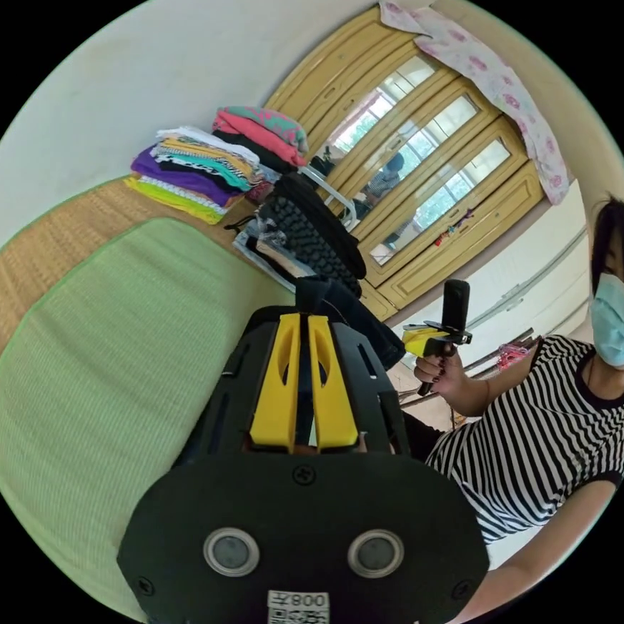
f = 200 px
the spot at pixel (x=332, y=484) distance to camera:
4 cm
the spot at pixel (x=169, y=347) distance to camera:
31 cm
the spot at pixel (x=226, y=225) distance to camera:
74 cm
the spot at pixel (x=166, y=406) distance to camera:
26 cm
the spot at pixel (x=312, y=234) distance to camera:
63 cm
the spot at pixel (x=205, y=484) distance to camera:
4 cm
